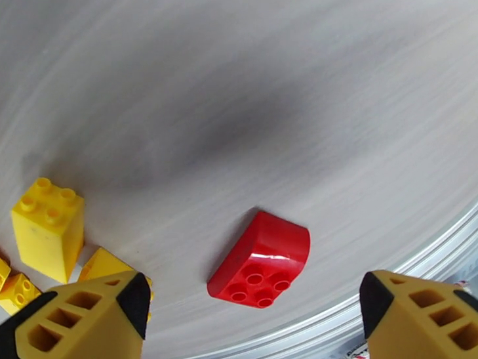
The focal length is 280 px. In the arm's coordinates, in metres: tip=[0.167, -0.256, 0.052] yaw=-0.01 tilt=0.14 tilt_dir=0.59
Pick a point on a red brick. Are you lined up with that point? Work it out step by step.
Red brick: at (261, 268)
Spot straight below the gripper: (238, 219)
Error right in the image ≈ 0.008 m
Error up in the image ≈ -0.017 m
Image right, in the arm's axes = (cos(yaw), sin(yaw)) = (cos(-0.01), sin(-0.01)) = (1.000, -0.010)
Image up, in the arm's axes = (-sin(yaw), cos(yaw)) = (0.010, 1.000)
Move = error right * image right + error up * image up = 0.008 * (1.000, -0.010) + (-0.017) * (0.010, 1.000) = (0.008, -0.017) m
New position = tip + move = (0.167, -0.256) + (0.008, -0.017) = (0.175, -0.273) m
Length of the move = sqrt(0.008^2 + (-0.017)^2) = 0.019 m
Lined up (within 0.02 m)? 0.019 < 0.02, so yes
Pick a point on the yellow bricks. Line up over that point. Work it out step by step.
Yellow bricks: at (47, 236)
Spot straight below the gripper: (238, 219)
Error right in the image ≈ -0.088 m
Error up in the image ≈ 0.013 m (as if seen from straight overhead; perspective puts the point's pixel below the landing spot)
Image right, in the arm's axes = (cos(yaw), sin(yaw)) = (cos(-0.01), sin(-0.01)) = (1.000, -0.010)
Image up, in the arm's axes = (-sin(yaw), cos(yaw)) = (0.010, 1.000)
Move = error right * image right + error up * image up = -0.088 * (1.000, -0.010) + 0.013 * (0.010, 1.000) = (-0.088, 0.014) m
New position = tip + move = (0.167, -0.256) + (-0.088, 0.014) = (0.079, -0.242) m
Length of the move = sqrt((-0.088)^2 + 0.014^2) = 0.089 m
Lined up to begin with (within 0.02 m)? 0.089 >= 0.02, so no
